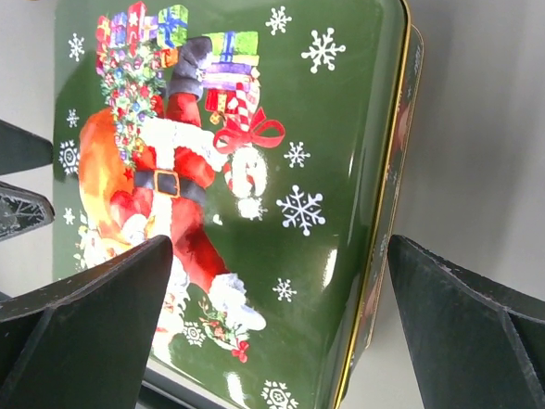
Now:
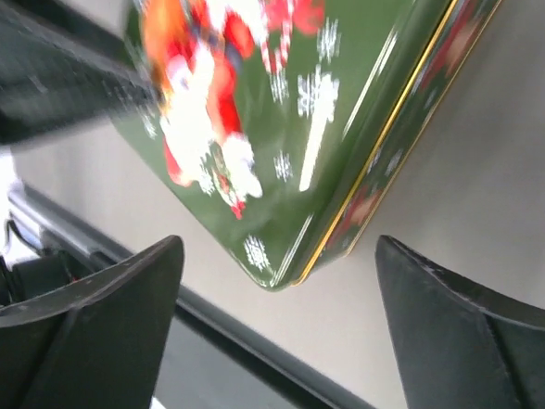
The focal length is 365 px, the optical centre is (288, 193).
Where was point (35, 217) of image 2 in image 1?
out of view
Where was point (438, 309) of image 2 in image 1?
on the gripper
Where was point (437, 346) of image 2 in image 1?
on the gripper
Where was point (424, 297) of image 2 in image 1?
on the gripper
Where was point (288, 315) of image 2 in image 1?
hidden
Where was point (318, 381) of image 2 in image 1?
out of view
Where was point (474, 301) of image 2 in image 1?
on the gripper
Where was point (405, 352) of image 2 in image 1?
on the gripper
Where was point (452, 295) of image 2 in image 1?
on the gripper
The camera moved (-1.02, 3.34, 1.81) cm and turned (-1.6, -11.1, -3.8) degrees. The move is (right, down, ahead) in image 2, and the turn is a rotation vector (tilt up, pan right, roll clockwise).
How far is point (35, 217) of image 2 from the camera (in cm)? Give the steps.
In image 1: out of view, so can't triangulate
Estimated depth ≈ 57.5 cm
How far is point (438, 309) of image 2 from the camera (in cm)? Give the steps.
In image 1: it moves with the camera, so can't triangulate
Estimated depth ≈ 8.9 cm
